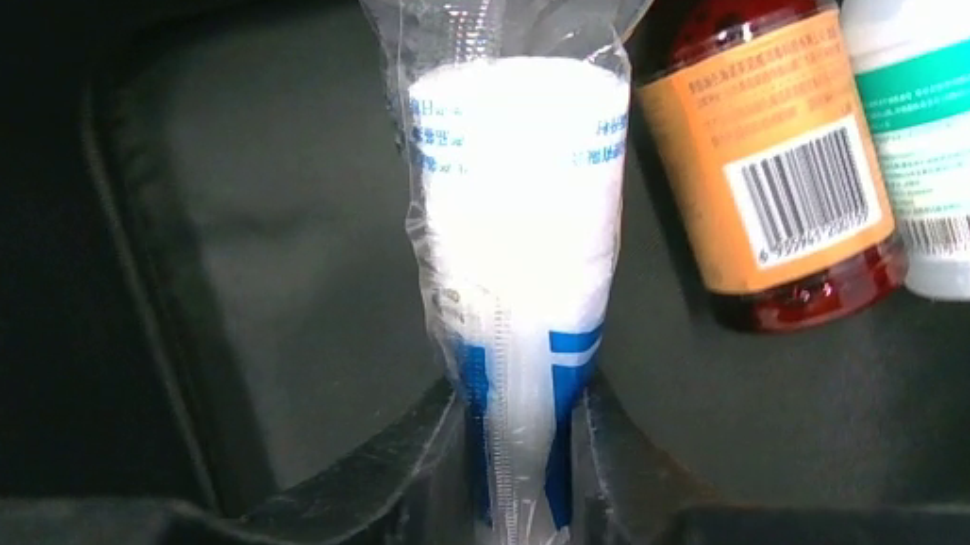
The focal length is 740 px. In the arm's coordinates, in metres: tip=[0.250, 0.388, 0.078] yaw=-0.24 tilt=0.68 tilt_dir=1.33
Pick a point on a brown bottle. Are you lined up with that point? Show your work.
Brown bottle: pixel (750, 99)
Spot straight below the gripper: (526, 376)
Gap right in the picture ≈ 0.043 m
Gap up in the picture ≈ 0.055 m
Picture right, in the arm's axes = (cos(yaw), sin(yaw)) = (cos(-0.24), sin(-0.24)) = (0.971, -0.238)
Picture up, in the arm's axes = (-sin(yaw), cos(yaw)) = (0.238, 0.971)
Move = gap right × picture right + gap up × picture up = 0.043 × (0.971, -0.238) + 0.055 × (0.238, 0.971) = (0.055, 0.043) m
Goal = tip + move = (0.250, 0.388) + (0.055, 0.043) = (0.305, 0.431) m
Length of the move = √(0.055² + 0.043²) = 0.070 m
Lined up (within 0.02 m)? 0.070 ≥ 0.02, so no
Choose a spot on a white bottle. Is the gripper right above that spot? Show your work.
White bottle: pixel (955, 16)
Spot straight below the gripper: (526, 376)
Gap right in the picture ≈ 0.083 m
Gap up in the picture ≈ 0.071 m
Picture right, in the arm's axes = (cos(yaw), sin(yaw)) = (cos(-0.24), sin(-0.24)) = (0.971, -0.238)
Picture up, in the arm's axes = (-sin(yaw), cos(yaw)) = (0.238, 0.971)
Move = gap right × picture right + gap up × picture up = 0.083 × (0.971, -0.238) + 0.071 × (0.238, 0.971) = (0.097, 0.049) m
Goal = tip + move = (0.250, 0.388) + (0.097, 0.049) = (0.347, 0.437) m
Length of the move = √(0.097² + 0.049²) = 0.109 m
Lined up (within 0.02 m)? 0.109 ≥ 0.02, so no
